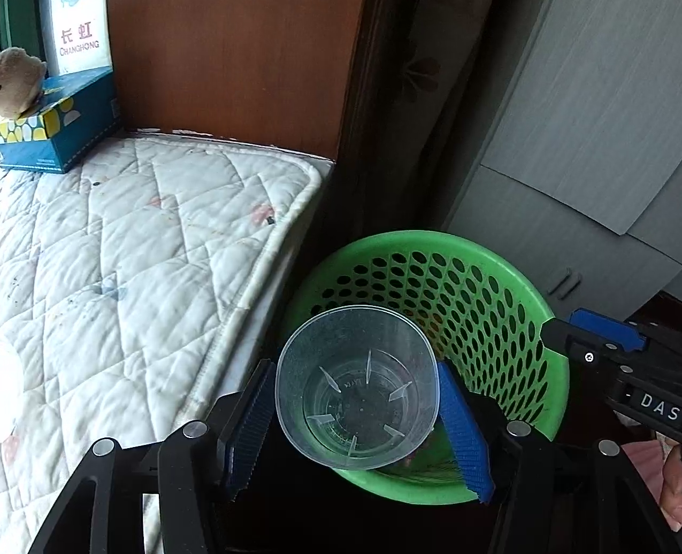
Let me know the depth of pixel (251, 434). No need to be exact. Roughly 86 millimeters
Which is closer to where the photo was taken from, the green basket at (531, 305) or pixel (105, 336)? Pixel (105, 336)
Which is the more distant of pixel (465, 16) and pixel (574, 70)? Pixel (465, 16)
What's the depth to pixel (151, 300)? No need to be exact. Roughly 206 millimeters
